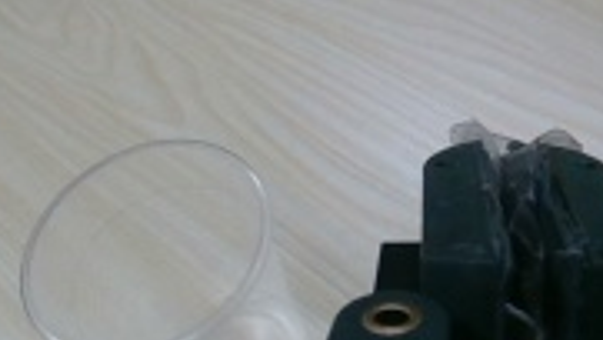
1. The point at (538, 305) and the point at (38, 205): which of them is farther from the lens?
My answer is the point at (38, 205).
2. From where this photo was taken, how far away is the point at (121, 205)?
The depth is 24.4 cm.
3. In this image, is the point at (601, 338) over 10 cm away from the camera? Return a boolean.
false
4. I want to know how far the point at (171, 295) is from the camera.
It's 28.2 cm away.
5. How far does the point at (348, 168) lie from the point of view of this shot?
Roughly 32.9 cm from the viewpoint.
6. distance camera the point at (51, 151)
Its depth is about 37.6 cm.
